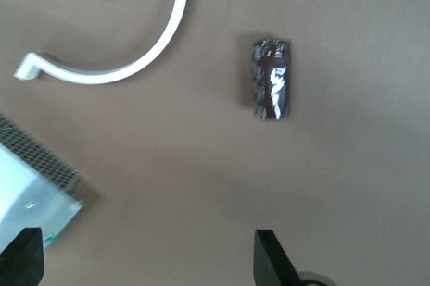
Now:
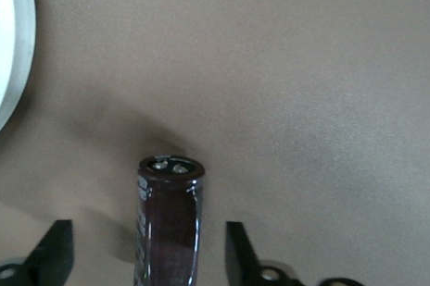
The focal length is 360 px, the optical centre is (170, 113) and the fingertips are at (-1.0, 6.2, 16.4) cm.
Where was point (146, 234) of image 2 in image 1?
[262, 78]
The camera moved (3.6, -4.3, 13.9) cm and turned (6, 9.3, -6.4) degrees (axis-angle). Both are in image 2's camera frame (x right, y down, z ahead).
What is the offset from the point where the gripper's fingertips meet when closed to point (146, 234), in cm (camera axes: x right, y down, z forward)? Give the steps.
In image 1: (262, 78)
Lens distortion: small
Corrected for the turn = (262, 78) rotated by (-6, -9.3, 6.4) degrees = (203, 123)
Shift in y = 123 - 234 = -111 px
Pixels from centre = 123 - 113 = 10 px
Depth = (focal length × move down - pixels from centre × move ahead) / shift = (360 × (-4.3) - 10 × 13.9) / (-111) = (-1548 - 139) / (-111) = -1687 / (-111) = 15.2 cm
Right of the camera = (x - centre x) × depth / focal length = (146 - 170) × 15.2 / 360 = -1.0 cm
Down from the camera = (y - centre y) × depth / focal length = (234 - 113) × 15.2 / 360 = 5.1 cm
Offset = (right, down, depth) - fingertips = (-1.0, 5.1, 15.2) - (-1.0, 6.2, 16.4) = (0.0, -1.1, -1.2) cm
Would the fingertips close on that exact spot? maybe
